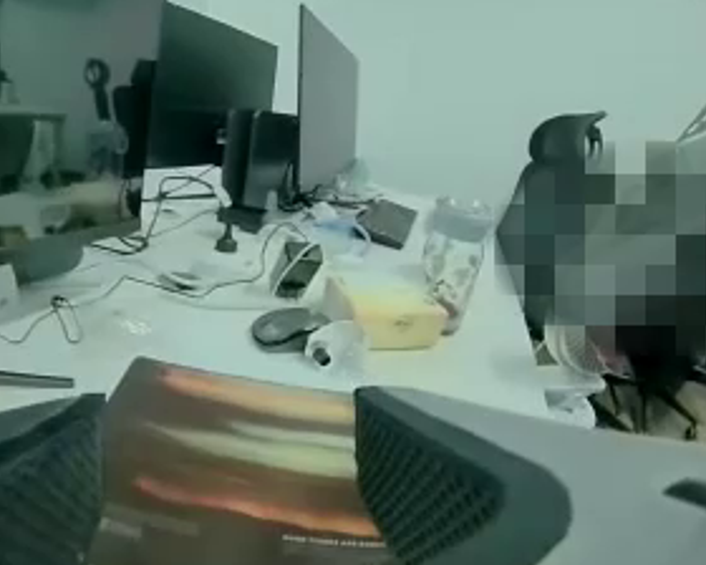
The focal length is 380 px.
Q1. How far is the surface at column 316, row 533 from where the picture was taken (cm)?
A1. 24.1

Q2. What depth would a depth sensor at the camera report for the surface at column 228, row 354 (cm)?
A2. 38.8

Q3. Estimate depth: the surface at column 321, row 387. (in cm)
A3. 38.4

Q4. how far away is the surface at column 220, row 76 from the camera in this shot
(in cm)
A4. 81.9

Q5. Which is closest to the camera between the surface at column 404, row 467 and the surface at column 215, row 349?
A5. surface at column 404, row 467

